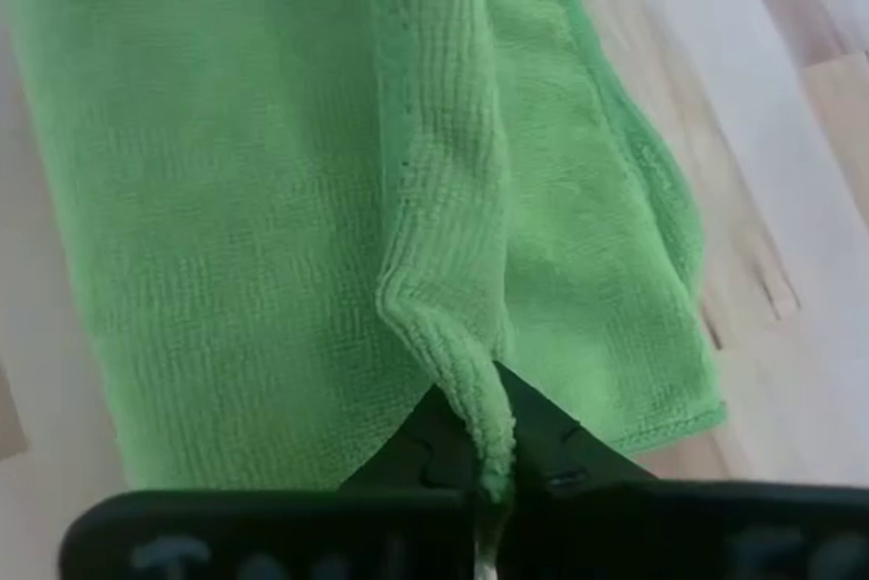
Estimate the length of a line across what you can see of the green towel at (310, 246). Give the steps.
True size ≈ 16.8 cm
Edges: (66, 246), (700, 246)
Size in pixels = 700 - 66 = 634 px
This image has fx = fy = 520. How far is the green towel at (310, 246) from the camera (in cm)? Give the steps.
Depth = focal length × true size / size in pixels = 520 × 16.8 / 634 = 13.8 cm
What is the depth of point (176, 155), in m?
0.13
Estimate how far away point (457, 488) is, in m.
0.06
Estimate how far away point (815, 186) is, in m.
0.18
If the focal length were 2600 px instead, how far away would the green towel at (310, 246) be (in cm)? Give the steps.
Depth = focal length × true size / size in pixels = 2600 × 16.8 / 634 = 68.9 cm
